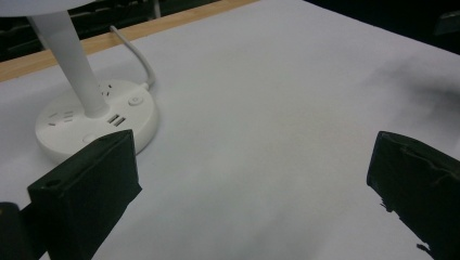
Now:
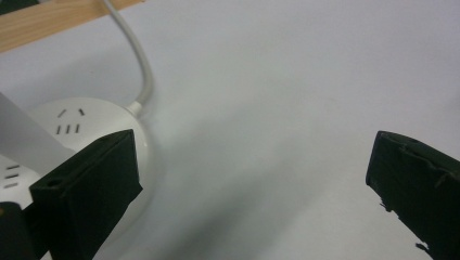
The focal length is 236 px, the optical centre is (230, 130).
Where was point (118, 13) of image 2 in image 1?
[130, 42]
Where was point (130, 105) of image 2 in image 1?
[142, 84]
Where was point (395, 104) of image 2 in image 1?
[325, 84]
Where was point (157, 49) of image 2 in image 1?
[157, 61]
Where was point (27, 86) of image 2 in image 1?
[68, 84]
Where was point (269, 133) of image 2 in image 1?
[236, 102]
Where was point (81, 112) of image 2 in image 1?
[110, 86]
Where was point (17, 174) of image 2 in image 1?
[72, 116]
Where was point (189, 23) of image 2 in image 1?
[179, 46]
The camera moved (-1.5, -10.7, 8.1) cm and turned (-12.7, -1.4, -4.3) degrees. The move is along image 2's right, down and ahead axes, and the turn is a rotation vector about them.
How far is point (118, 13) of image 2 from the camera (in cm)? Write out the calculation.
Same point in image 1: (130, 42)
Lens distortion: small
Corrected for the turn = (130, 42) rotated by (12.7, 1.4, 4.3) degrees = (135, -31)
Disparity in y = -31 - 13 = -44 px
Pixels from centre = -31 - 130 = -161 px
Depth = (focal length * move down - pixels from centre * move ahead) / disparity = (236 * (-10.7) - (-161) * 8.1) / (-44) = (-2525.2 - (-1304.1)) / (-44) = -1221.1 / (-44) = 27.8 cm
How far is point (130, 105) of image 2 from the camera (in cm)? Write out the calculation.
Same point in image 1: (142, 84)
Lens distortion: small
Corrected for the turn = (142, 84) rotated by (12.7, 1.4, 4.3) degrees = (148, 20)
Disparity in y = 20 - 105 = -85 px
Pixels from centre = 20 - 130 = -110 px
Depth = (focal length * move down - pixels from centre * move ahead) / disparity = (236 * (-10.7) - (-110) * 8.1) / (-85) = (-2525.2 - (-891)) / (-85) = -1634.2 / (-85) = 19.2 cm
